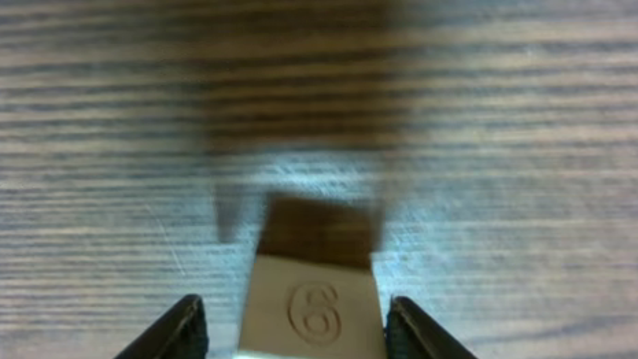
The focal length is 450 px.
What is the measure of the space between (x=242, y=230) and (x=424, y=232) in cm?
4.4

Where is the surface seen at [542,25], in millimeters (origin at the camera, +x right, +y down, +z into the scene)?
(42, -29, 85)

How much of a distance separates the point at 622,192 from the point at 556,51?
0.127ft

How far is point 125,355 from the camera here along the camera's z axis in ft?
0.218

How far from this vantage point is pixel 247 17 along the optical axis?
0.083 metres

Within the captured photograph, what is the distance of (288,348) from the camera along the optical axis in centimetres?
8.8

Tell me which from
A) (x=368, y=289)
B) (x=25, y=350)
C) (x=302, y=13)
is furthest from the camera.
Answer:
(x=25, y=350)

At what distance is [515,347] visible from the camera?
0.128m

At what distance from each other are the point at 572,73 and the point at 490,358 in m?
0.082

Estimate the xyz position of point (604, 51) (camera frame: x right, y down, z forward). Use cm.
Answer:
(5.5, -2.5, 8.8)

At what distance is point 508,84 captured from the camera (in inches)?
3.57

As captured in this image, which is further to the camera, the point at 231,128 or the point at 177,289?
the point at 177,289

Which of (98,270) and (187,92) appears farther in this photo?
(98,270)

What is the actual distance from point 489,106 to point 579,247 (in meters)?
0.046

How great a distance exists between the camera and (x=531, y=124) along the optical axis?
0.312 feet

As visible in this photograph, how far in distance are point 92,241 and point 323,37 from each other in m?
0.076

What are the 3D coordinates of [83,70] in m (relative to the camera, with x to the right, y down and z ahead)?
(-0.049, -0.022, 0.088)

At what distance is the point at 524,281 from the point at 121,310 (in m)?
0.106

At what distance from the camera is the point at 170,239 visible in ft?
0.357

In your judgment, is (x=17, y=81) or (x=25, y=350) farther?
(x=25, y=350)

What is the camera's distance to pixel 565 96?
9.2 centimetres

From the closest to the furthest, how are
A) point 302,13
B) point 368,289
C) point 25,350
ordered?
point 302,13 → point 368,289 → point 25,350

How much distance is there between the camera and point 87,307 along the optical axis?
120 mm
